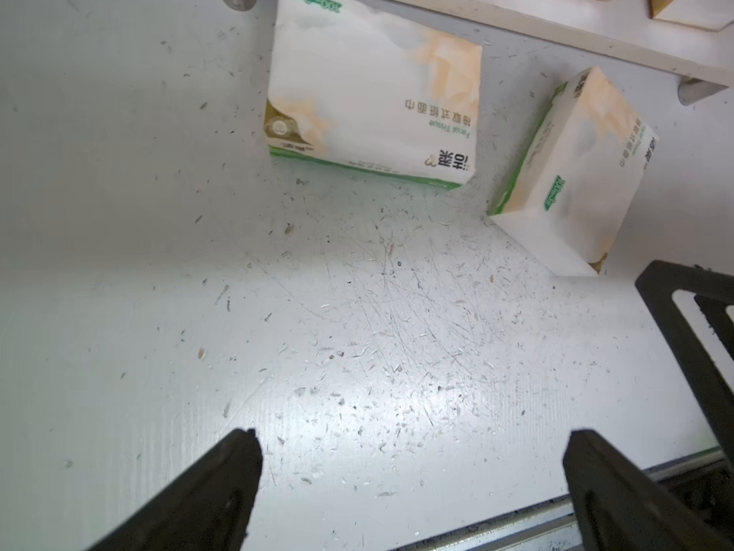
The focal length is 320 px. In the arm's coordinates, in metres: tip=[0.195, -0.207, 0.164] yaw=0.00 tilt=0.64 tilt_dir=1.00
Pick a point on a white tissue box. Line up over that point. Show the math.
White tissue box: at (559, 209)
Where the gripper would land: (336, 347)
Error right in the image ~ 0.151 m
Error up in the image ~ 0.094 m
Image right, in the arm's axes = (cos(yaw), sin(yaw)) = (cos(0.00), sin(0.00)) = (1.000, 0.000)
Image up, in the arm's axes = (-sin(yaw), cos(yaw)) = (0.000, 1.000)
Move = error right * image right + error up * image up = 0.151 * (1.000, 0.000) + 0.094 * (0.000, 1.000) = (0.151, 0.094) m
New position = tip + move = (0.195, -0.207) + (0.151, 0.094) = (0.346, -0.113) m
Length of the move = sqrt(0.151**2 + 0.094**2) = 0.178 m
Already lined up (within 0.02 m)? 0.178 >= 0.02, so no
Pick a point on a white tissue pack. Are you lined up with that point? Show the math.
White tissue pack: at (374, 82)
Where the gripper would land: (336, 347)
Error right in the image ~ 0.012 m
Error up in the image ~ 0.157 m
Image right, in the arm's axes = (cos(yaw), sin(yaw)) = (cos(0.00), sin(0.00)) = (1.000, 0.000)
Image up, in the arm's axes = (-sin(yaw), cos(yaw)) = (0.000, 1.000)
Move = error right * image right + error up * image up = 0.012 * (1.000, 0.000) + 0.157 * (0.000, 1.000) = (0.012, 0.157) m
New position = tip + move = (0.195, -0.207) + (0.012, 0.157) = (0.207, -0.050) m
Length of the move = sqrt(0.012**2 + 0.157**2) = 0.157 m
Lined up (within 0.02 m)? 0.157 >= 0.02, so no
